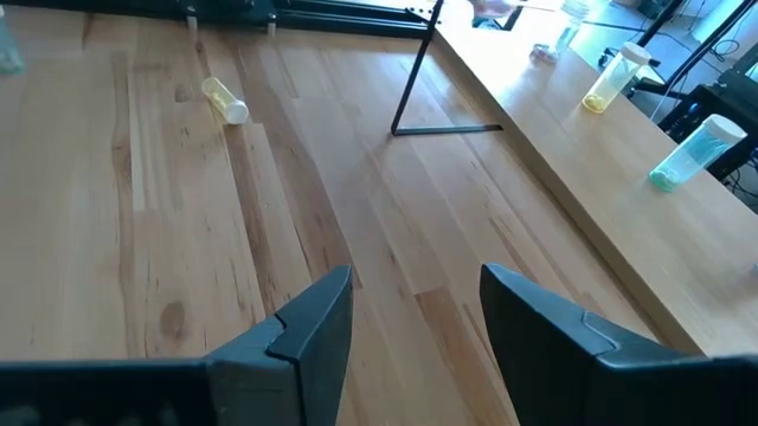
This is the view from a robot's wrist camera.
Question: Starting above the yellow bottle seen at 232,108, does the gripper need to move left in the image to reach the white cap seen at 635,53?
A: yes
B: no
Answer: B: no

Question: For someone standing opposite the camera and facing it, is the yellow bottle seen at 232,108 to their right or left of the white cap seen at 635,53?
A: left
B: right
Answer: B: right

